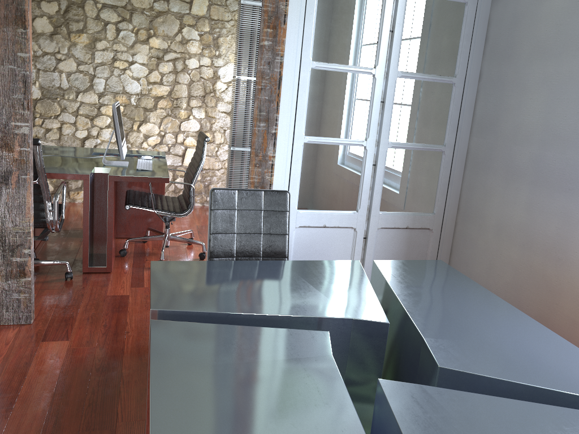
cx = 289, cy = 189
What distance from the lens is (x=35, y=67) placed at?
5.14m

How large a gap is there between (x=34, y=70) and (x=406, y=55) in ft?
13.0

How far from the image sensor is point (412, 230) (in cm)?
330

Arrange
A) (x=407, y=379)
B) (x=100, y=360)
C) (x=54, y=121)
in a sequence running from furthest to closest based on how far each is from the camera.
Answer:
(x=54, y=121), (x=100, y=360), (x=407, y=379)

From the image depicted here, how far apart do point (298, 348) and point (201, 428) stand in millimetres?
467

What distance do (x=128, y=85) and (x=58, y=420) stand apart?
3992 millimetres

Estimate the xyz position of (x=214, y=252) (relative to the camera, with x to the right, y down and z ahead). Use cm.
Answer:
(-38, 33, 255)

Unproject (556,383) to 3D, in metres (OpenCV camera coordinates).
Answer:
(0.80, 0.59, 1.51)

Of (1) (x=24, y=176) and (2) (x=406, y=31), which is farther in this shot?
(2) (x=406, y=31)

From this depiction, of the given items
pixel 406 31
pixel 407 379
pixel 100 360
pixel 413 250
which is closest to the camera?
pixel 407 379

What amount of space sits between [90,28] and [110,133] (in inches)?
43.1

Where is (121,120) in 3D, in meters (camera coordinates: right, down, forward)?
(-1.36, -0.55, 4.05)

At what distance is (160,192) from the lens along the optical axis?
4.48 m

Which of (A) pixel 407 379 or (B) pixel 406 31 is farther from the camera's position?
(B) pixel 406 31

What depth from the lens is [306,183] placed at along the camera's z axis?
119 inches

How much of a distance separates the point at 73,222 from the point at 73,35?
1.95m

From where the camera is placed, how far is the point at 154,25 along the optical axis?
17.5ft

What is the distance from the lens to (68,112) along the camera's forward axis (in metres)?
5.31

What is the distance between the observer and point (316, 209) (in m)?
3.09

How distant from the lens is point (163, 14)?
5.35 m

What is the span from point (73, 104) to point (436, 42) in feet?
12.8

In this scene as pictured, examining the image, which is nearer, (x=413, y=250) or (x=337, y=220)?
(x=337, y=220)

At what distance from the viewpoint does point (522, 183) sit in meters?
2.78
